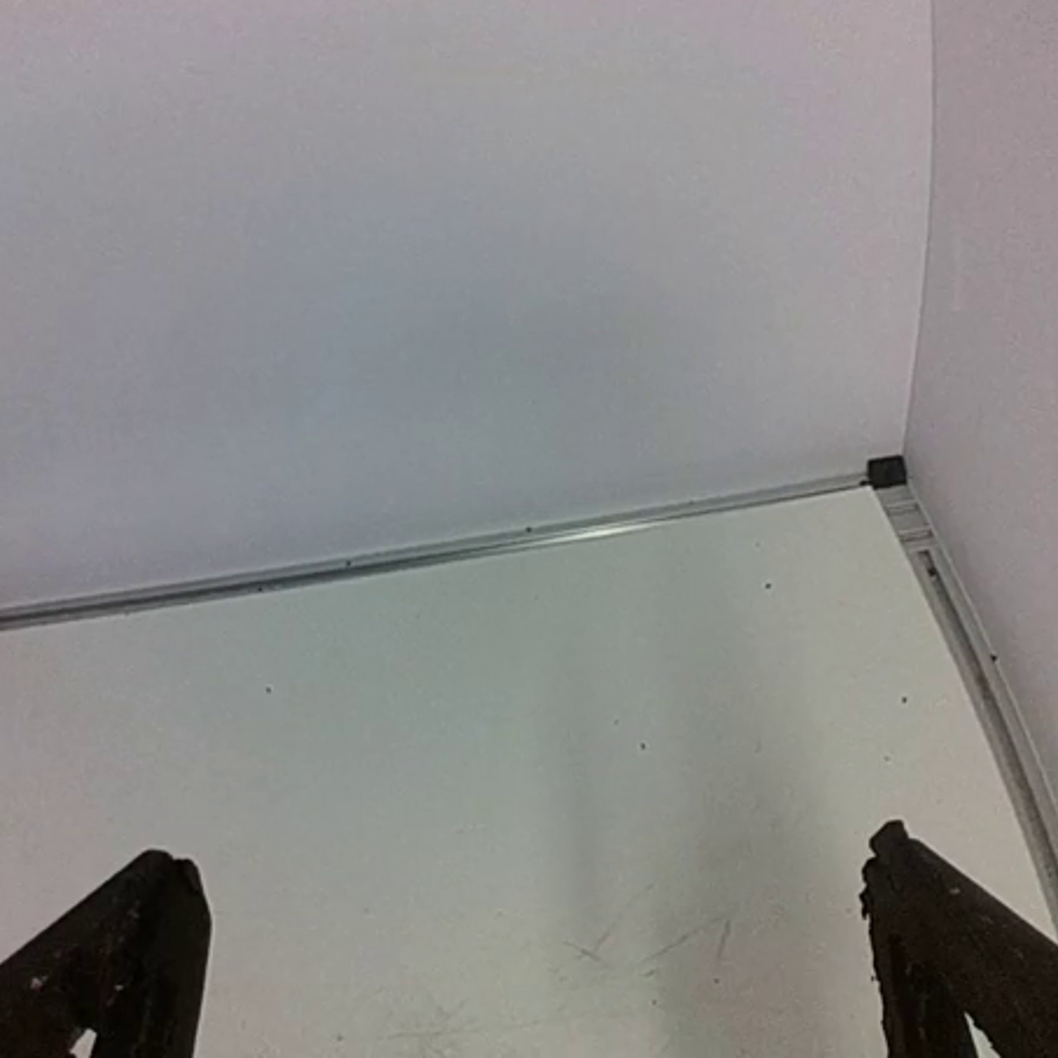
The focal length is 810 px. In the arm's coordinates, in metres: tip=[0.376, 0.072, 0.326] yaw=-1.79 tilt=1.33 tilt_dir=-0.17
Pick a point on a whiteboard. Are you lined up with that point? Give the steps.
Whiteboard: at (552, 799)
Spot straight below the gripper: below the image
Error right in the image ≈ -0.053 m
Error up in the image ≈ 0.191 m
Image right, in the arm's axes = (cos(yaw), sin(yaw)) = (cos(-1.79), sin(-1.79)) = (-0.217, -0.976)
Image up, in the arm's axes = (-sin(yaw), cos(yaw)) = (0.976, -0.217)
Move = error right · image right + error up · image up = -0.053 · (-0.217, -0.976) + 0.191 · (0.976, -0.217) = (0.198, 0.010) m
Goal = tip + move = (0.376, 0.072) + (0.198, 0.010) = (0.574, 0.082) m
Distance to move = √(0.198² + 0.010²) = 0.198 m
Lined up (within 0.02 m)? 0.198 ≥ 0.02, so no
